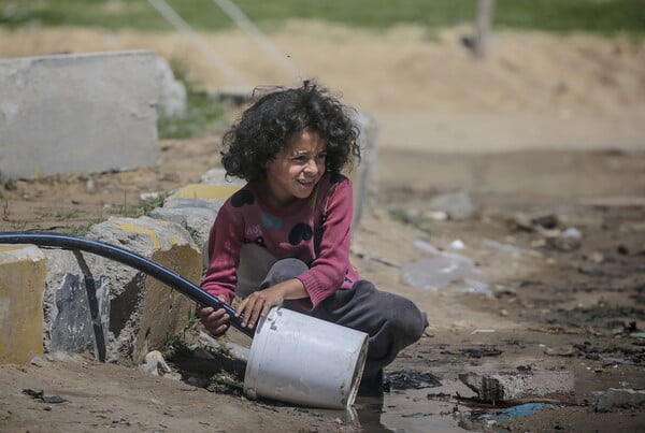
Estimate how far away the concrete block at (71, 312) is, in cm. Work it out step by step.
Opposite edges: (76, 251), (78, 353)
Physical size ≈ 33.9 cm
Size in pixels = √((78 − 76)² + (353 − 251)²) = 102 px
Focal length ≈ 2330 px
Depth = focal length × physical size ÷ size in pixels = 2330 × 33.9 ÷ 102 = 774.4 cm
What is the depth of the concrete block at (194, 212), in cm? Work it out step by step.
Opposite edges: (239, 186), (198, 247)
Physical size ≈ 31.3 cm
Size in pixels = √((239 − 198)² + (247 − 186)²) = 73 px
Depth = focal length × physical size ÷ size in pixels = 2330 × 31.3 ÷ 73 = 999.0 cm
